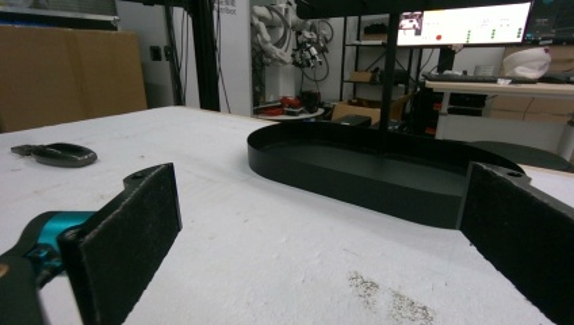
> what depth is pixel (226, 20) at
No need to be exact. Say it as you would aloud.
two hundred thirty-five centimetres
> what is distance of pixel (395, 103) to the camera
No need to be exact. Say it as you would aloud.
two hundred fifty-eight centimetres
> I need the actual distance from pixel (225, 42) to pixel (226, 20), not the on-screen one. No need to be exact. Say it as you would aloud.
sixteen centimetres
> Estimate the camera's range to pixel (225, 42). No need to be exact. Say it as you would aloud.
two hundred thirty-nine centimetres
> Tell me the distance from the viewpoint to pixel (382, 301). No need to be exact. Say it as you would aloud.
seventeen centimetres
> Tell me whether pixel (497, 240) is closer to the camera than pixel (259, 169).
yes
